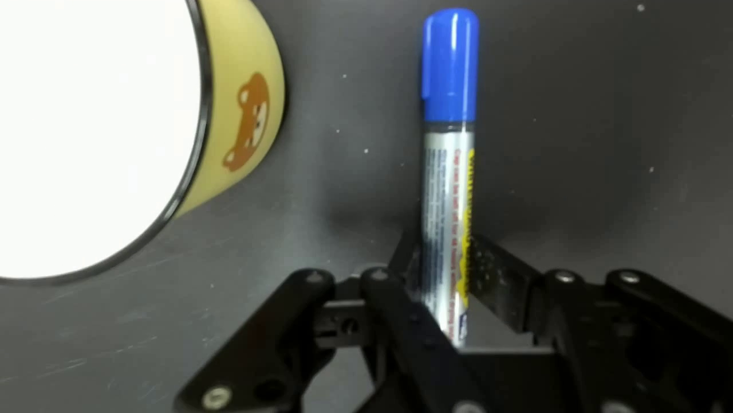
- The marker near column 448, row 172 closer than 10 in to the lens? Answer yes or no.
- yes
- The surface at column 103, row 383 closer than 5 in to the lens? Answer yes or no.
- no
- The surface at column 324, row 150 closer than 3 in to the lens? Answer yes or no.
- no
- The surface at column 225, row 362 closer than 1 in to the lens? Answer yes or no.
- no
